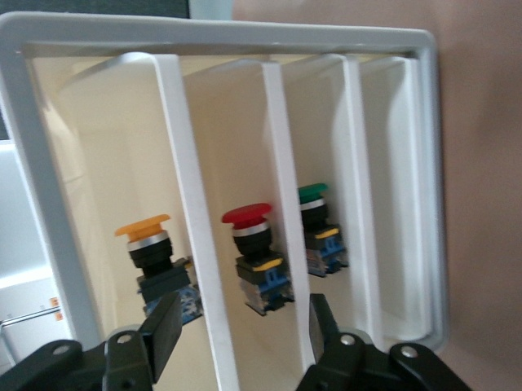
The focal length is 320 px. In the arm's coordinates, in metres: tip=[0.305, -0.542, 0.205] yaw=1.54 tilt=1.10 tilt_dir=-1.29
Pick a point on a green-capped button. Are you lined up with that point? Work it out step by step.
Green-capped button: at (313, 196)
Where the gripper would land if lowered vertically: (477, 227)
Offset right in the image ~ -0.085 m
Offset up in the image ~ 0.019 m
Image right, in the arm's axes = (cos(yaw), sin(yaw)) = (cos(1.54), sin(1.54)) = (0.031, 1.000)
Image up, in the arm's axes = (-sin(yaw), cos(yaw)) = (-1.000, 0.031)
Move = offset right * image right + offset up * image up = -0.085 * (0.031, 1.000) + 0.019 * (-1.000, 0.031) = (-0.022, -0.084) m
Target = tip + move = (0.305, -0.542) + (-0.022, -0.084) = (0.283, -0.626) m
Distance to move = sqrt((-0.022)**2 + (-0.084)**2) = 0.087 m
Lined up (within 0.02 m)? 0.087 >= 0.02, so no
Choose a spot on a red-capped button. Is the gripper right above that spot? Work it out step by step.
Red-capped button: at (249, 224)
Where the gripper would land if lowered vertically: (477, 227)
Offset right in the image ~ -0.068 m
Offset up in the image ~ 0.017 m
Image right, in the arm's axes = (cos(yaw), sin(yaw)) = (cos(1.54), sin(1.54)) = (0.031, 1.000)
Image up, in the arm's axes = (-sin(yaw), cos(yaw)) = (-1.000, 0.031)
Move = offset right * image right + offset up * image up = -0.068 * (0.031, 1.000) + 0.017 * (-1.000, 0.031) = (-0.019, -0.067) m
Target = tip + move = (0.305, -0.542) + (-0.019, -0.067) = (0.286, -0.609) m
Distance to move = sqrt((-0.019)**2 + (-0.067)**2) = 0.070 m
Lined up (within 0.02 m)? 0.070 >= 0.02, so no
